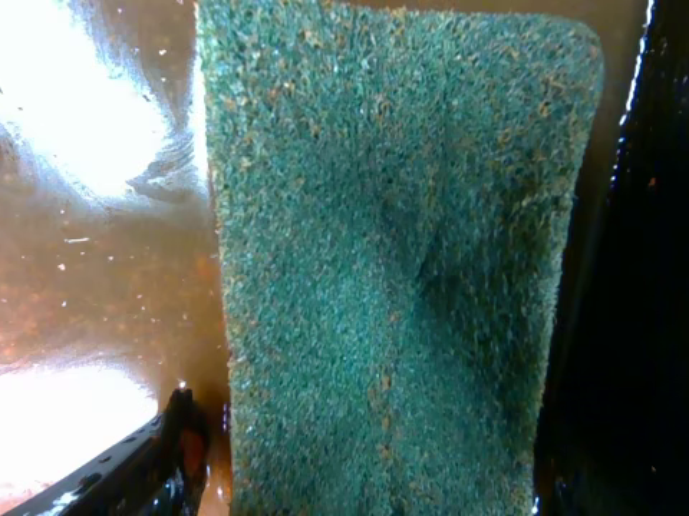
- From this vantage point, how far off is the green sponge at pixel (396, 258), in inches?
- From the viewpoint of this photo, the green sponge at pixel (396, 258) is 3.8 inches away.
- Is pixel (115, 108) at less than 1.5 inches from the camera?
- No
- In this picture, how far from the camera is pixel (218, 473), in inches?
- Pixel (218, 473) sits 4.0 inches from the camera.
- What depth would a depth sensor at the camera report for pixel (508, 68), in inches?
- Relative to the camera, pixel (508, 68) sits at a depth of 3.5 inches.
